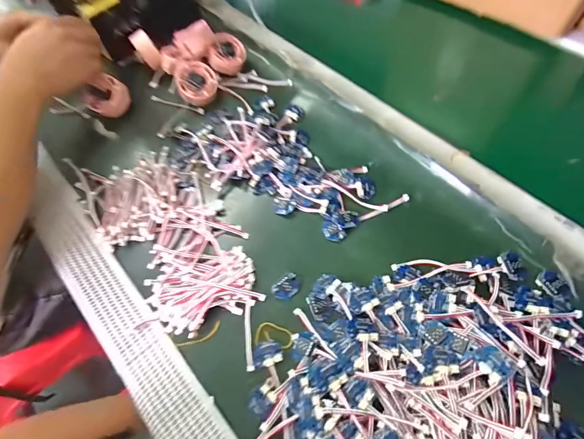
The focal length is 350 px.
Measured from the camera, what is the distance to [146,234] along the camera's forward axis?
410 millimetres

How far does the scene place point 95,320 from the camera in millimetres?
366

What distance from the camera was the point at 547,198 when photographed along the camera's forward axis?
65.2 centimetres

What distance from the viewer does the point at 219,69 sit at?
53.3 cm

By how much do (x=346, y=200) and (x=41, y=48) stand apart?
0.40m

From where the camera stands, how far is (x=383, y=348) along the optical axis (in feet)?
1.01

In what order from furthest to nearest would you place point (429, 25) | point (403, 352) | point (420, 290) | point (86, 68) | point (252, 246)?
point (429, 25), point (86, 68), point (252, 246), point (420, 290), point (403, 352)

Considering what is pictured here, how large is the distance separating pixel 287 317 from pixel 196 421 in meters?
0.12

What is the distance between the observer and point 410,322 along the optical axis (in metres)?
0.33

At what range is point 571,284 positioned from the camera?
34.3cm

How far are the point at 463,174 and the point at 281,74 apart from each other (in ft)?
0.97

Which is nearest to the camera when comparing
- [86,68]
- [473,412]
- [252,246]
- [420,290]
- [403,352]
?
[473,412]

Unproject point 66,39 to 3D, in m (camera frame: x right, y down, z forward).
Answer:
(-0.280, -0.223, 0.433)

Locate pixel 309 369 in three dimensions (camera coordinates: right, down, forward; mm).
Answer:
(16, 139, 325)

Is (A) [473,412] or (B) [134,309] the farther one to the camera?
(B) [134,309]

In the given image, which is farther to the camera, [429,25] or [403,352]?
[429,25]

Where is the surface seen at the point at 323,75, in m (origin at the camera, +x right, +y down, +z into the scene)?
(0.047, -0.211, 0.511)

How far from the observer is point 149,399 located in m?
0.33

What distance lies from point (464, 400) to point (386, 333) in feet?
0.25

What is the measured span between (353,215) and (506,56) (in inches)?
19.63

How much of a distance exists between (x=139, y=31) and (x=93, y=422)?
0.53 metres

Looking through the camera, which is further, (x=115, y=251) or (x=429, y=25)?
(x=429, y=25)

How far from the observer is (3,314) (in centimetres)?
51.9
